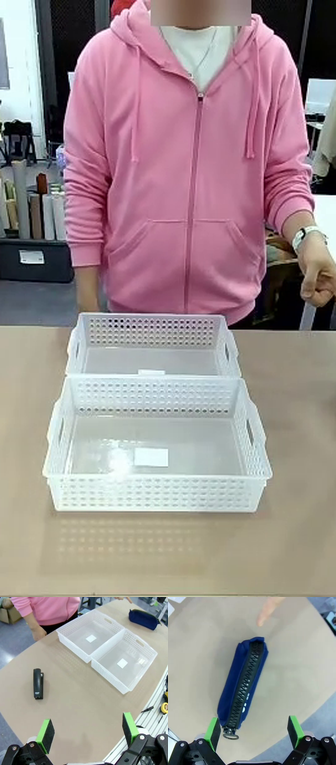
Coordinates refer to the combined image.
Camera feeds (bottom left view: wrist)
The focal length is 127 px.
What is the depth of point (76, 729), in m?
0.455
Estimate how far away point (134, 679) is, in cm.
55.3
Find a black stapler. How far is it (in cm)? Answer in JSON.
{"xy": [37, 683], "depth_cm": 47.0}
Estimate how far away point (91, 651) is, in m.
0.603
